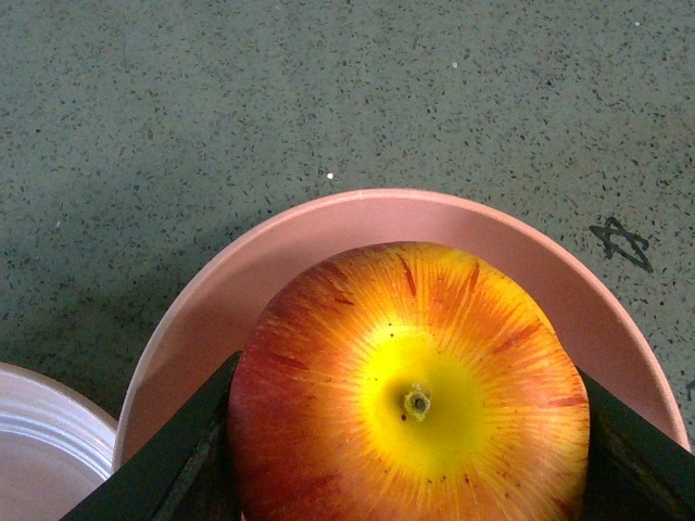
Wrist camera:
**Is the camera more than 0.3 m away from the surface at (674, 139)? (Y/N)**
N.

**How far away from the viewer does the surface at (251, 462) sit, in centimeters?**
6.8

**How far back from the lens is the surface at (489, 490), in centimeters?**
6.4

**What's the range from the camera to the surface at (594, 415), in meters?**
0.075

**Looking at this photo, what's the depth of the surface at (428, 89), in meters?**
0.209

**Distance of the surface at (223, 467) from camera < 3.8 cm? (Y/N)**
N.

